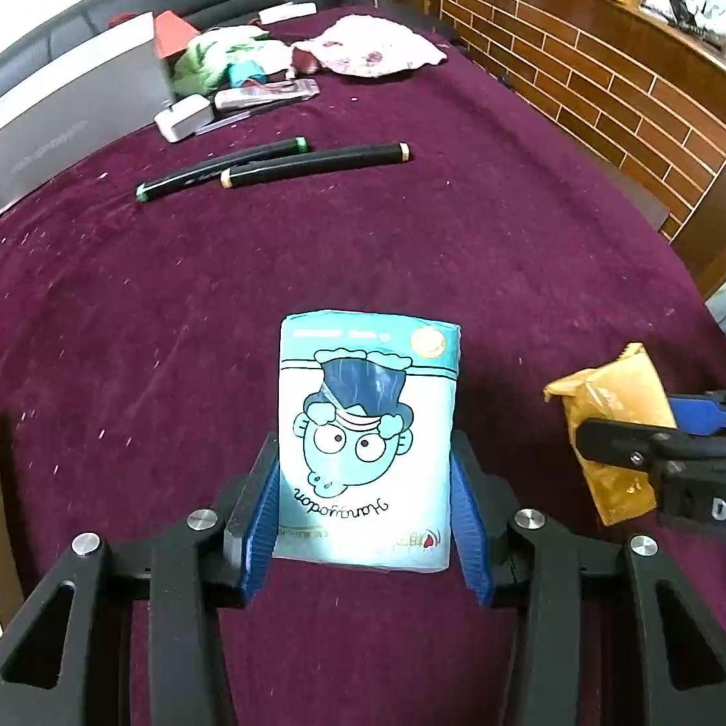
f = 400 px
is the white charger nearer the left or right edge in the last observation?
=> Left.
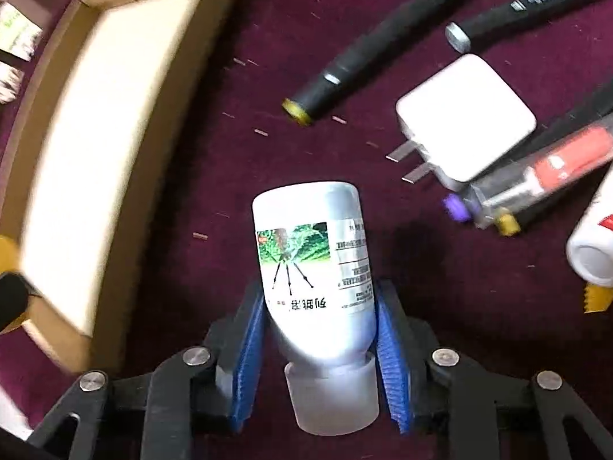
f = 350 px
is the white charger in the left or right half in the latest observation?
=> Right.
